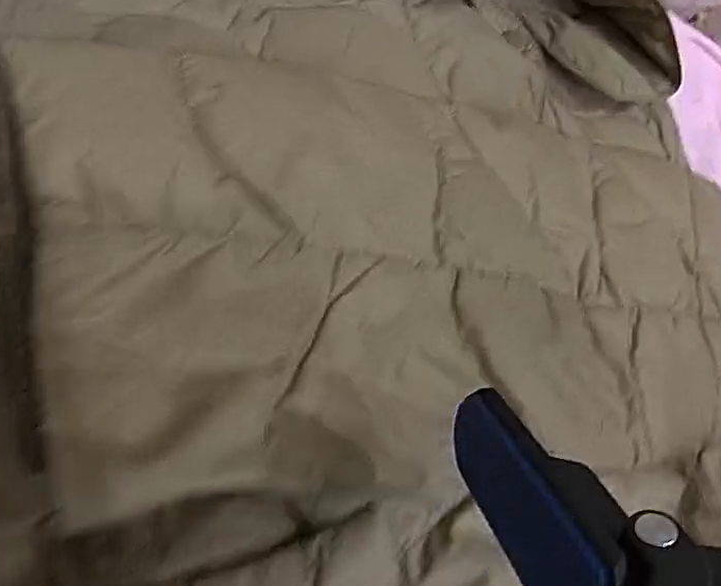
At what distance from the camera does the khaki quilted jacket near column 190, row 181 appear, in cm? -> 15.0 cm.
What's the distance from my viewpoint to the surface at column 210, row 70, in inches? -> 6.5 in.
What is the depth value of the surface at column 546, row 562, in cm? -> 8.7 cm.
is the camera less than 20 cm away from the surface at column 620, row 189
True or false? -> False.
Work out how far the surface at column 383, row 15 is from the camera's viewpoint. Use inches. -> 9.1 in.
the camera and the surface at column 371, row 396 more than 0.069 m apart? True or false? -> True.
